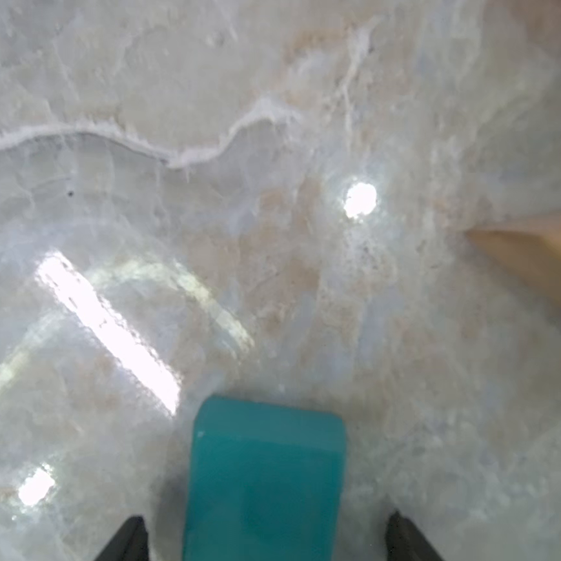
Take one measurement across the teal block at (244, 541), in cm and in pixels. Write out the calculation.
Physical span ≈ 2.9 cm
Endpoints: (184, 536), (332, 550)
Span in pixels = √((332 - 184)² + (550 - 536)²) = 149 px
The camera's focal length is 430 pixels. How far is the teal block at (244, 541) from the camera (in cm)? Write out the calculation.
Distance from the camera = focal length · physical span / span in pixels = 430 · 2.9 / 149 = 8.4 cm
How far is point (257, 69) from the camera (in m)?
0.087
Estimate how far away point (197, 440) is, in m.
0.084
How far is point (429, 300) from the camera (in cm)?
9.1
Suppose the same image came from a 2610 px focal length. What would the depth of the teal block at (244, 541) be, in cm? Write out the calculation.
Distance from the camera = focal length · physical span / span in pixels = 2610 · 2.9 / 149 = 50.8 cm
